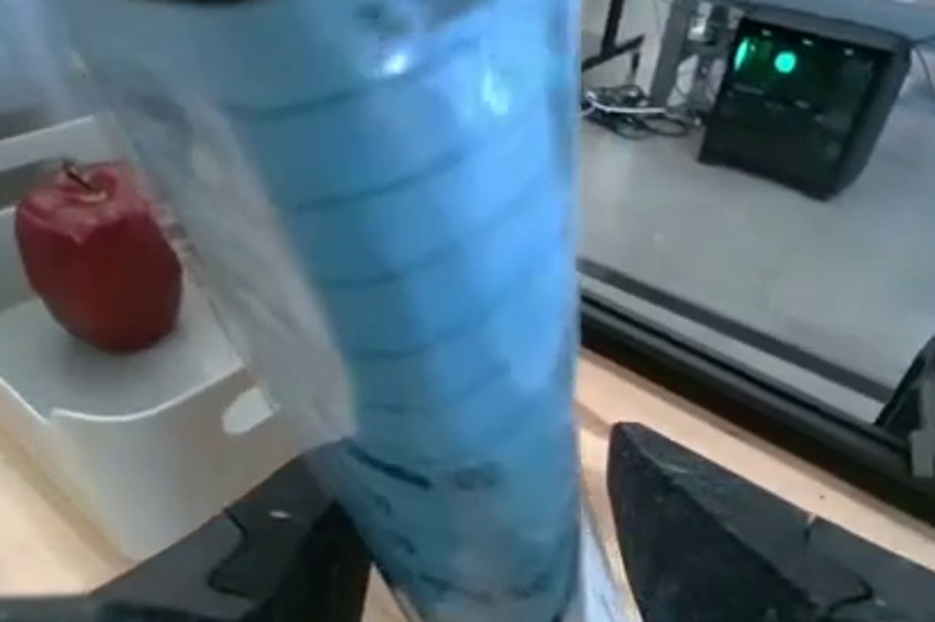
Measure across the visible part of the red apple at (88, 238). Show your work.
Physical span: about 8.3 cm
Edge pixels: (57, 173), (141, 349)
Span in pixels = sqrt((141 - 57)^2 + (349 - 173)^2) = 195 px
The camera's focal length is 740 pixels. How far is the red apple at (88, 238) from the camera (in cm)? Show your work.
Depth = focal length * physical span / span in pixels = 740 * 8.3 / 195 = 31.5 cm
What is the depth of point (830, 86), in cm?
237.2
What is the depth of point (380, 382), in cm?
6.1
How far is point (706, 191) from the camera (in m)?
2.51
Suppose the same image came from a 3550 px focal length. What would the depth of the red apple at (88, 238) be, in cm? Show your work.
Depth = focal length * physical span / span in pixels = 3550 * 8.3 / 195 = 151.1 cm
